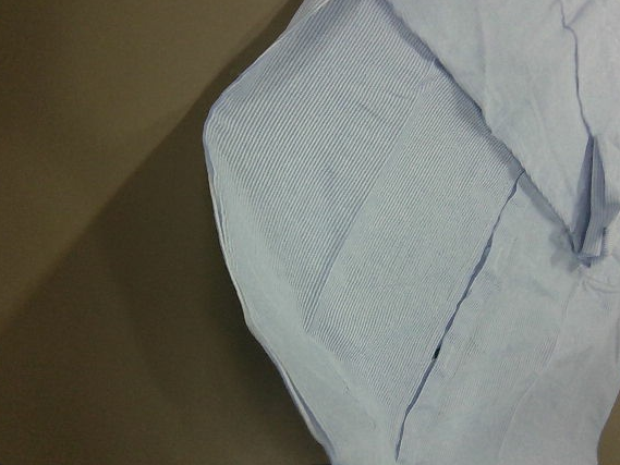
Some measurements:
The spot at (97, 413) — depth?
In camera coordinates, the spot at (97, 413) has a depth of 0.292 m.
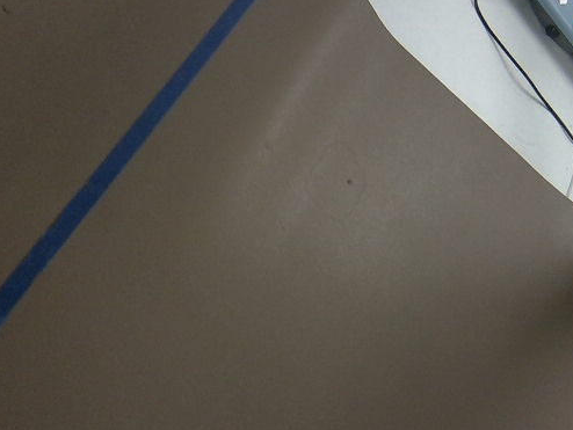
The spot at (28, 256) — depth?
In camera coordinates, the spot at (28, 256) has a depth of 0.258 m.
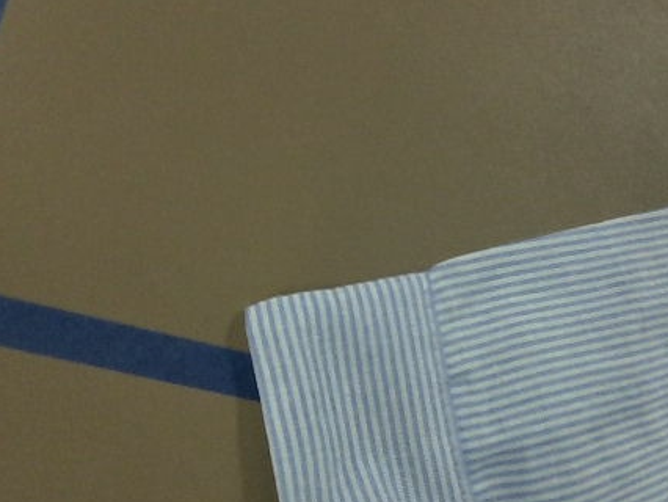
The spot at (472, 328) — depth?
In camera coordinates, the spot at (472, 328) has a depth of 0.171 m.
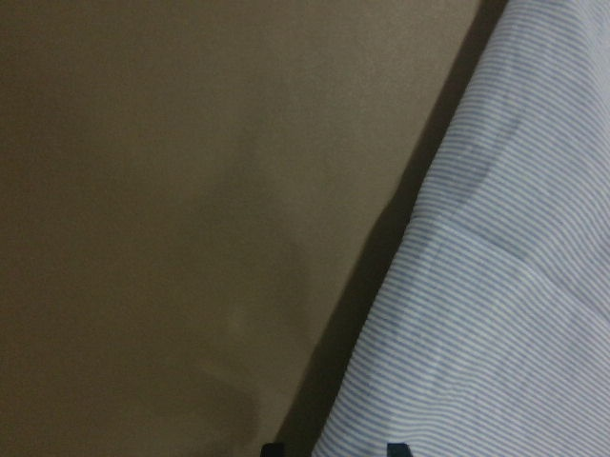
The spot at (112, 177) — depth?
In camera coordinates, the spot at (112, 177) has a depth of 0.138 m.
